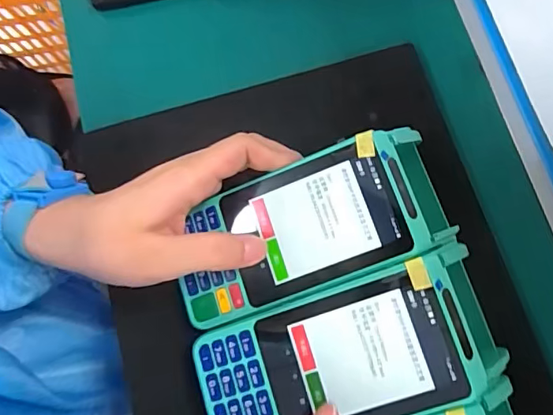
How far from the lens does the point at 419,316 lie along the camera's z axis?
26.7cm

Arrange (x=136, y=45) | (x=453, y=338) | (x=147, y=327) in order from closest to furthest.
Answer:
(x=453, y=338), (x=147, y=327), (x=136, y=45)

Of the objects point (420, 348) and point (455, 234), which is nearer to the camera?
point (420, 348)

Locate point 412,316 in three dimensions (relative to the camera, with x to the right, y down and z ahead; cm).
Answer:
(7.4, 5.7, 26.8)

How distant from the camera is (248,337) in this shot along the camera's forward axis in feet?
0.948

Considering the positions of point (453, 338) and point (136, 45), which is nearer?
point (453, 338)

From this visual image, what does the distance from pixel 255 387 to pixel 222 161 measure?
12.5 cm

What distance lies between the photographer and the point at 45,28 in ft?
3.076

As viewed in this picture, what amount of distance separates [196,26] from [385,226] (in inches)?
8.35

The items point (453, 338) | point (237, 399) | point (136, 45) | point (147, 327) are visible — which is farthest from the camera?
point (136, 45)

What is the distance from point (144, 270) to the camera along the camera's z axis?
263 mm

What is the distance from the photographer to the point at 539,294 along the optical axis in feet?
1.135

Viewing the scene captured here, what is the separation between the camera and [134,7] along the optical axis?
1.203 feet

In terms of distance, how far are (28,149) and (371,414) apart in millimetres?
259

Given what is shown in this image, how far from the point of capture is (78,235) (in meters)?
0.268

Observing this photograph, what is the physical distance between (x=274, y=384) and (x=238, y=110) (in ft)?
0.582

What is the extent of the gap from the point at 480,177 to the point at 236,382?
0.213 m

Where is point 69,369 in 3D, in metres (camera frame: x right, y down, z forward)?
(-0.156, 0.119, 0.413)

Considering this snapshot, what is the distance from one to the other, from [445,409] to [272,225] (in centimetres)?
13.3

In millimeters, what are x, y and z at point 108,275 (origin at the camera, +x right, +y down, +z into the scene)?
(-86, 33, 271)

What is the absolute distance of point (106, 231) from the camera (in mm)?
262

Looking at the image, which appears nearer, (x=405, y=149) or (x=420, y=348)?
(x=420, y=348)

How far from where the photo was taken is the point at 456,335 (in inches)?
10.33
